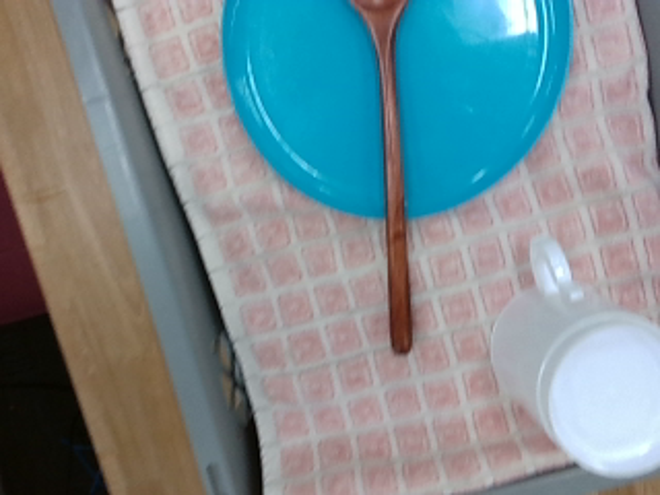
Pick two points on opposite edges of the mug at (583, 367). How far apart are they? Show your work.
Physical size ≈ 6.3 cm
Edges: (537, 422), (631, 312)
Size in the image = √((631 - 537)² + (422 - 312)²) = 145 px
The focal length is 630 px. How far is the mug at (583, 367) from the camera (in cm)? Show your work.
Depth = focal length · physical size / size in the image = 630 · 6.3 / 145 = 27.4 cm
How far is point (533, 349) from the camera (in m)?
0.290
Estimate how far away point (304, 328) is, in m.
0.357
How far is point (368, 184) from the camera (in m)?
0.339
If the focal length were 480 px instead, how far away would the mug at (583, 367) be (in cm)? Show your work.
Depth = focal length · physical size / size in the image = 480 · 6.3 / 145 = 20.9 cm
